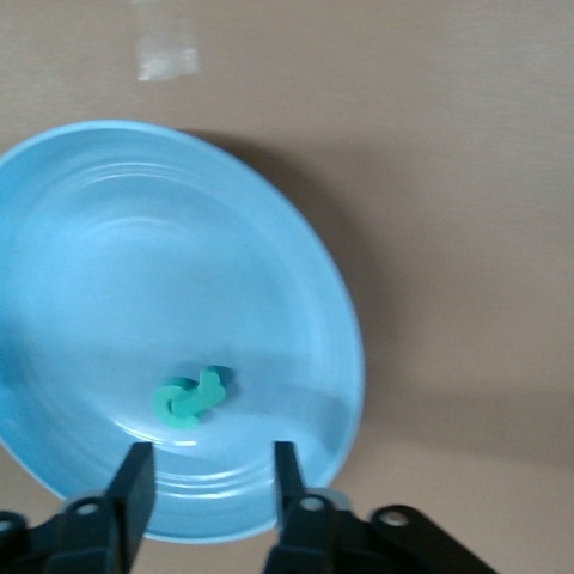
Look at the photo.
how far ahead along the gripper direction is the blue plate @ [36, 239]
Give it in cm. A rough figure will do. About 6cm, forward only.
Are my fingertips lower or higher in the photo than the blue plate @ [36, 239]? The fingertips are lower in the photo.
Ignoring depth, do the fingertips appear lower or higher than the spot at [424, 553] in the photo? In the photo, the fingertips appear higher than the spot at [424, 553].
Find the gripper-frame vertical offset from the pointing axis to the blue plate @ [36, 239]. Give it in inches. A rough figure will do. You'd move 3in up.
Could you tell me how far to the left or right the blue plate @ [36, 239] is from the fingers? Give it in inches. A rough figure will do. 3in left, more or less.
